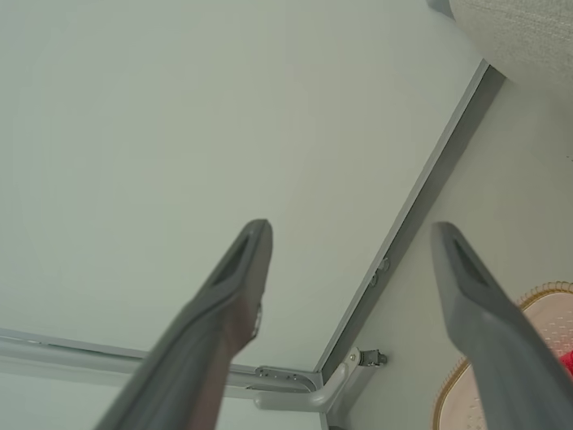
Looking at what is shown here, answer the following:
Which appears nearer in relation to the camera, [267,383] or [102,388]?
[102,388]

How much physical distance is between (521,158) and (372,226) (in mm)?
340

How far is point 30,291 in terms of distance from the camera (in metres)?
0.91

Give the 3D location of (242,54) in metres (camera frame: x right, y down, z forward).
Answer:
(-0.074, -0.276, 0.686)

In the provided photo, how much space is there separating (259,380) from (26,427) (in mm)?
489

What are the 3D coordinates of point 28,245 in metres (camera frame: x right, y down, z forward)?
(-0.511, 0.061, 0.853)

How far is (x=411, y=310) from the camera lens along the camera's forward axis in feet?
2.83

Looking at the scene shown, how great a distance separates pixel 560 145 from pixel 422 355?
0.47 metres

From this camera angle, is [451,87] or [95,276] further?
[95,276]

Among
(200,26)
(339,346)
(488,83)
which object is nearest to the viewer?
(200,26)

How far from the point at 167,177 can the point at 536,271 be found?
66.6 centimetres

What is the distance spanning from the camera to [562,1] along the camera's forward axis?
0.710 ft

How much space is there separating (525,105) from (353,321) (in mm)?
696

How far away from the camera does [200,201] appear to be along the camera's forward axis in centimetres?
82.6

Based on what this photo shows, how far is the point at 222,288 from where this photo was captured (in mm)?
88

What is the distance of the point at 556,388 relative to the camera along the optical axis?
0.06 metres

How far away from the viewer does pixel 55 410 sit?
825 millimetres

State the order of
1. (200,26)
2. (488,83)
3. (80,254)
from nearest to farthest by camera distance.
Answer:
(200,26) → (488,83) → (80,254)

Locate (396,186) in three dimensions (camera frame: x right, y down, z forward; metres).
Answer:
(0.235, -0.060, 0.830)

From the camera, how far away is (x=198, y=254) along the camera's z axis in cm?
88.9

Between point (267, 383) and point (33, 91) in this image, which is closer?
point (33, 91)

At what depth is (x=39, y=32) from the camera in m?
0.66

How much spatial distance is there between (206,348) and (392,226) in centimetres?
84.3
